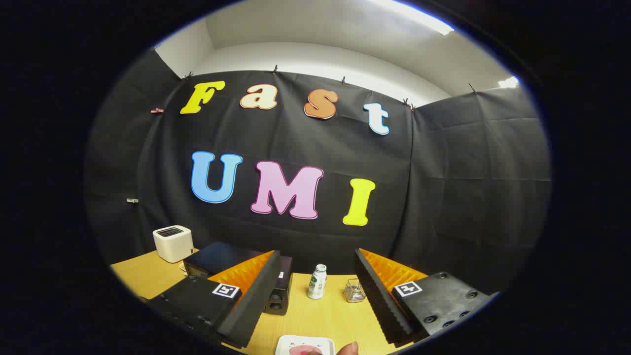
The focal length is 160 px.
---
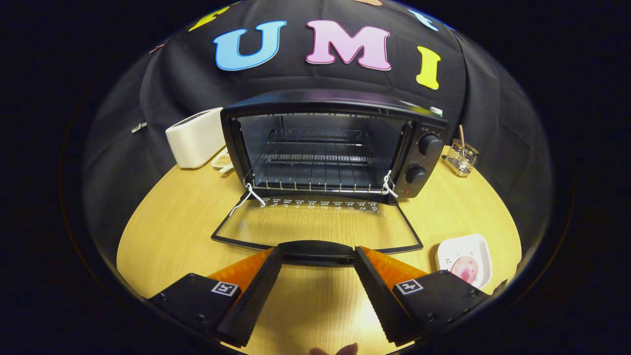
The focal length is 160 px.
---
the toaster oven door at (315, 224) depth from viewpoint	10 in
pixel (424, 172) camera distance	9 in
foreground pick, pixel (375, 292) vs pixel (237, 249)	pixel (375, 292)
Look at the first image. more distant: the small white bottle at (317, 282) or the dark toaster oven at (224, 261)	the small white bottle
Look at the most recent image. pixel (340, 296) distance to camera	6 in
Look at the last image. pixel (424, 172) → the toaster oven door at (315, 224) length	8 in
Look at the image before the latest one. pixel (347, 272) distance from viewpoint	34 in
